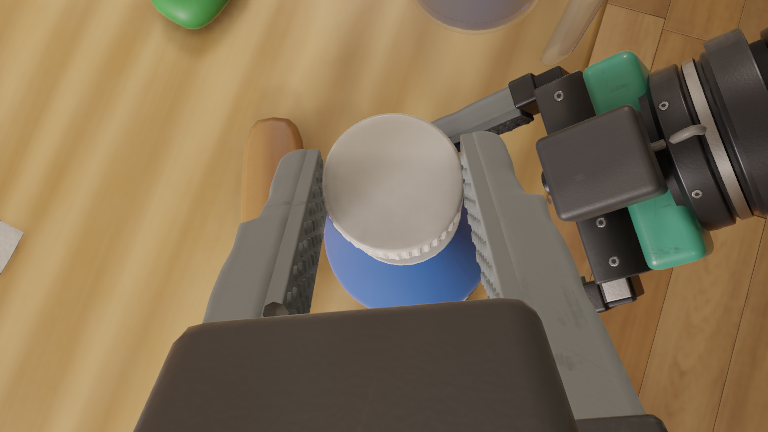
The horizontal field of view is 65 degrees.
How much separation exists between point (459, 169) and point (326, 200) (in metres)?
0.04

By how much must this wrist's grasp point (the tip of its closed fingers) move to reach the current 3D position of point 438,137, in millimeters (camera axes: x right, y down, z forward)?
(12, -7, -9)

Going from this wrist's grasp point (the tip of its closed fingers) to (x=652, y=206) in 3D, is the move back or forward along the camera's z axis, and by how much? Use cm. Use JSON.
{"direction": "forward", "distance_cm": 4.9}

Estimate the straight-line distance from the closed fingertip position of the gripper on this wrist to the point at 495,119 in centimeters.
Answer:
11.0

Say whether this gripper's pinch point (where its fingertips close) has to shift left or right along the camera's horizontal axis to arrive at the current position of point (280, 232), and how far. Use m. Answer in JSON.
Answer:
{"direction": "left", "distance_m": 0.024}

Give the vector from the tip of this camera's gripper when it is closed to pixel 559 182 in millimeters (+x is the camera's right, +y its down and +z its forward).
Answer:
(60, 1, 47)

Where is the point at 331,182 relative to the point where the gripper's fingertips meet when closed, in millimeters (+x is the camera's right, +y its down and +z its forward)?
(-16, 4, -9)

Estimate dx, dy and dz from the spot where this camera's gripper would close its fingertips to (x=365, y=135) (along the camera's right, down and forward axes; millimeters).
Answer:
(-7, -8, -7)

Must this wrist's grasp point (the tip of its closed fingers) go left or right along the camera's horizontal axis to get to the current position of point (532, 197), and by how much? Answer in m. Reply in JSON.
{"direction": "right", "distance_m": 0.029}

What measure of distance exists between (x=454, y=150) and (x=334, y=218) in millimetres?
36

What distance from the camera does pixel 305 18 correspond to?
0.43 meters

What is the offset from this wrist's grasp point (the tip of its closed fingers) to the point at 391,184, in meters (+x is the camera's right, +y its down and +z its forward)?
(0.000, 0.005, -0.010)

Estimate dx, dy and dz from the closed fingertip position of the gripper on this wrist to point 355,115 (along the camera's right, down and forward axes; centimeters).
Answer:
(-2.2, -5.5, 24.6)

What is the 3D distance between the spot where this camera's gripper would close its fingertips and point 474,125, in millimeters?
110

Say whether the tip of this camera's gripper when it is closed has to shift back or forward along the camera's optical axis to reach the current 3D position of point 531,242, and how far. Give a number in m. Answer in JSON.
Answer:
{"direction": "back", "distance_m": 0.056}

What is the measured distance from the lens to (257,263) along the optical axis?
4.59 inches

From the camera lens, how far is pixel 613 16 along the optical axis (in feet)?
4.10

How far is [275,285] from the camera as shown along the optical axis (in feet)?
0.36

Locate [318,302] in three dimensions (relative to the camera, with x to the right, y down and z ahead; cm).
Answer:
(-4.3, 5.6, 39.4)

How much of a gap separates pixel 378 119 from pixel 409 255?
0.04m
